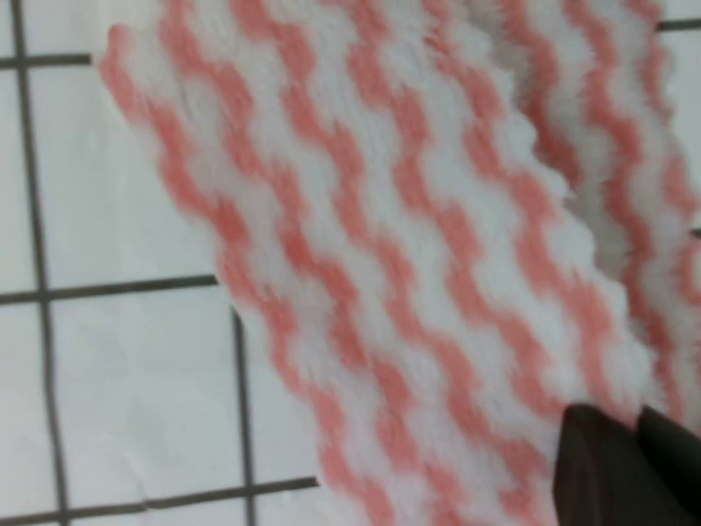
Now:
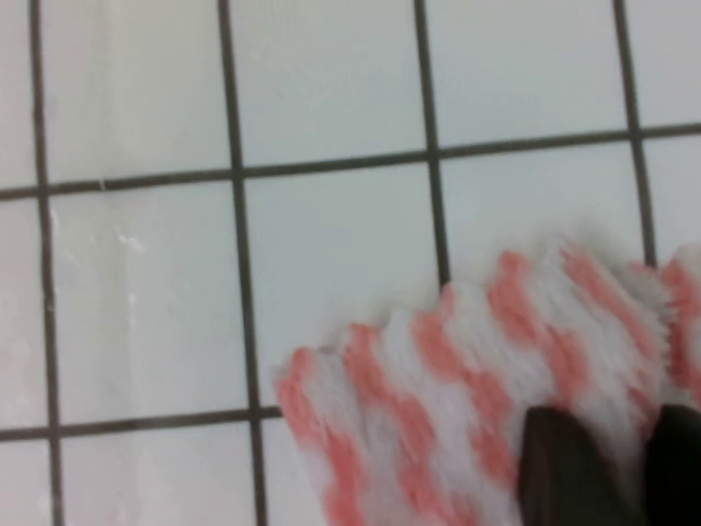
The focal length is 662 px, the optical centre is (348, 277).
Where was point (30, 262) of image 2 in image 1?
out of view
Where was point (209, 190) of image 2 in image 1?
out of view
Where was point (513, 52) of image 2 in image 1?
out of view
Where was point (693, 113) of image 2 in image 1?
out of view
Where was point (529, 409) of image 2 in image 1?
on the gripper
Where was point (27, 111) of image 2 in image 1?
out of view
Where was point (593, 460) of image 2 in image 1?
on the gripper
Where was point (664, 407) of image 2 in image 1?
on the gripper
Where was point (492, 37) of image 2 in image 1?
out of view
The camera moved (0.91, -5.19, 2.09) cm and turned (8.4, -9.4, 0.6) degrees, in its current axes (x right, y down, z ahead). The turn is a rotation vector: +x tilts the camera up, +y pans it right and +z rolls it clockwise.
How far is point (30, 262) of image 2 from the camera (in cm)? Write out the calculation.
Same point in image 1: out of view, so can't triangulate
Depth ≈ 13.1 cm
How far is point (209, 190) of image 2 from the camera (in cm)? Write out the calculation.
Same point in image 1: out of view, so can't triangulate
Depth ≈ 12.7 cm
